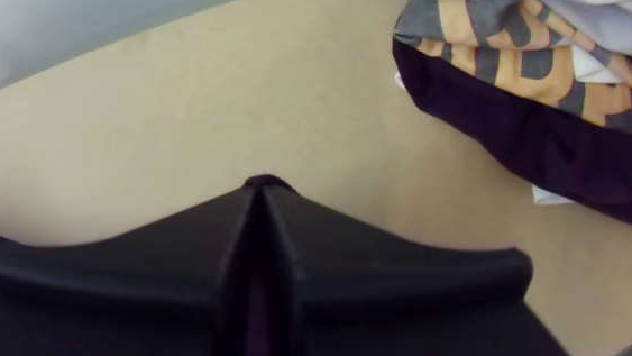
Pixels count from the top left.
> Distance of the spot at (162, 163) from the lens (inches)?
Roughly 13.5 inches
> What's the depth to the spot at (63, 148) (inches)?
Roughly 15.8 inches
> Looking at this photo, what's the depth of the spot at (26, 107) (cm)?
Roughly 46.9 centimeters
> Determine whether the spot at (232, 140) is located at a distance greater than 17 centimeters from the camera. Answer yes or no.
Yes
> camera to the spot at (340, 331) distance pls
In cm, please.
Roughly 4.3 centimeters
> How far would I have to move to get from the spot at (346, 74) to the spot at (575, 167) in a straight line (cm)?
Roughly 19.7 centimeters
